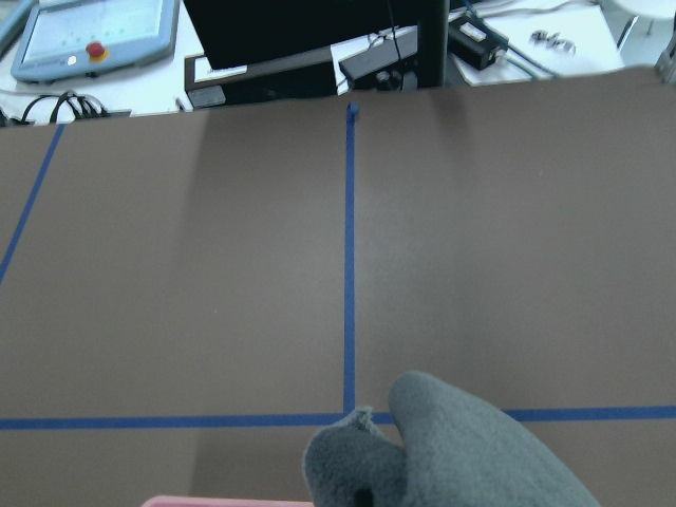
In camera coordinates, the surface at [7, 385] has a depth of 0.491 m.
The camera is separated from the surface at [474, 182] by 0.534 m.
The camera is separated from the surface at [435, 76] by 0.611 m.
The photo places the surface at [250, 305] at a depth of 0.499 m.
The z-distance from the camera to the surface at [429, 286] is 0.483 m.
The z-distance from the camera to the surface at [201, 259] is 0.534 m.
